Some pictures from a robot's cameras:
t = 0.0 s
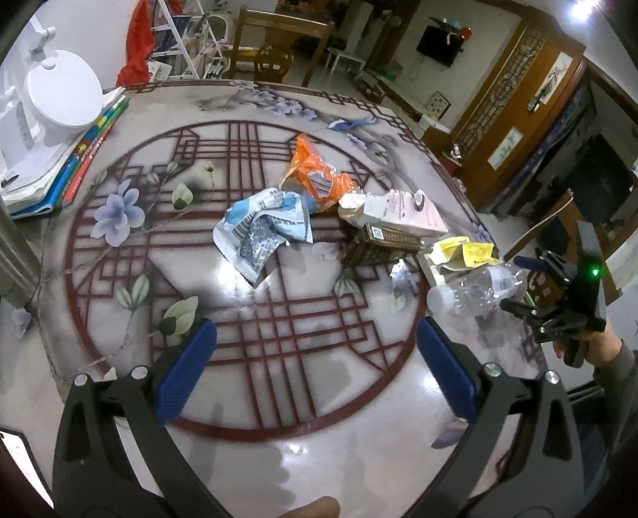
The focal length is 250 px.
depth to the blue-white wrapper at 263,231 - 0.207 meters
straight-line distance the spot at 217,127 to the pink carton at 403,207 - 0.299 meters
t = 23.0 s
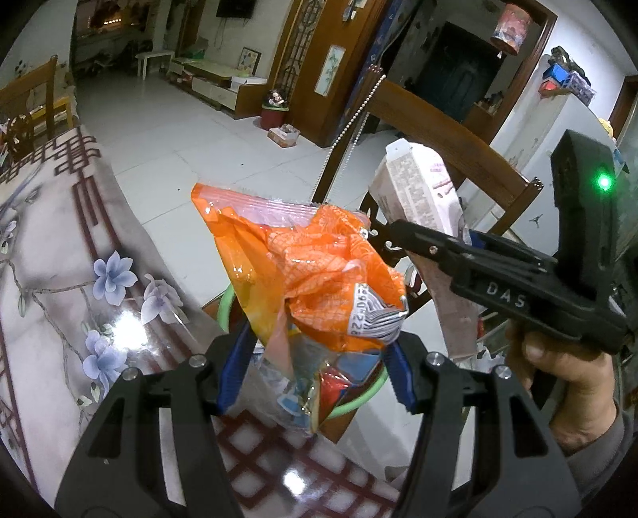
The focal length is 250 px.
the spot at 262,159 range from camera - 1.736 meters
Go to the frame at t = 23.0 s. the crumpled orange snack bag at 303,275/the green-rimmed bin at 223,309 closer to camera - the crumpled orange snack bag
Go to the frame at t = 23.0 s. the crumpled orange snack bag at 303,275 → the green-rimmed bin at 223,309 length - 0.228 meters
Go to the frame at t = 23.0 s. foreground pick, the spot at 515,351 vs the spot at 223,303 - the spot at 515,351
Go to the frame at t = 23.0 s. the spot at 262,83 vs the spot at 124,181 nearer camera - the spot at 124,181
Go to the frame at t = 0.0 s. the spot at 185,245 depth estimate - 0.208 meters
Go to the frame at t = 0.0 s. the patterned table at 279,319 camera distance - 0.199 meters
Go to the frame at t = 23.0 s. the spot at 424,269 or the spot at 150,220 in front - the spot at 424,269
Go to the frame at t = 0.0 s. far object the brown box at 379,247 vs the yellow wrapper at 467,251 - the yellow wrapper
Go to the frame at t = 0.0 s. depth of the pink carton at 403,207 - 0.252 meters
